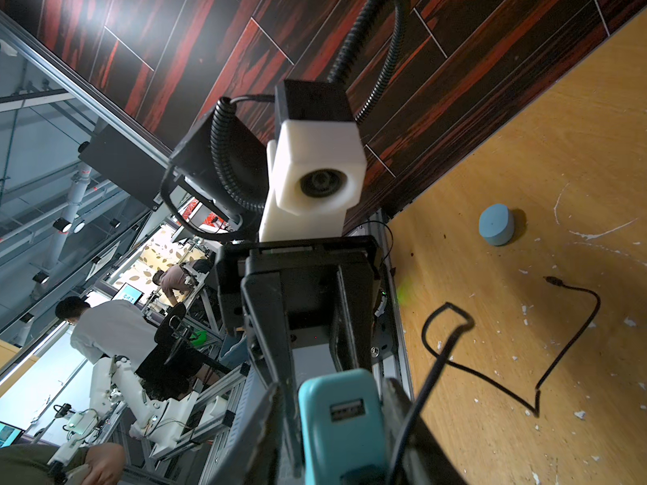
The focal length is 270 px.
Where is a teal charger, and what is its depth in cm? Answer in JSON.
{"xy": [343, 433], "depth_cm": 7.7}
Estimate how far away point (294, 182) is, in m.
0.106
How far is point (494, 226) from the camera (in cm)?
37.9
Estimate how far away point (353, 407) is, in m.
0.080
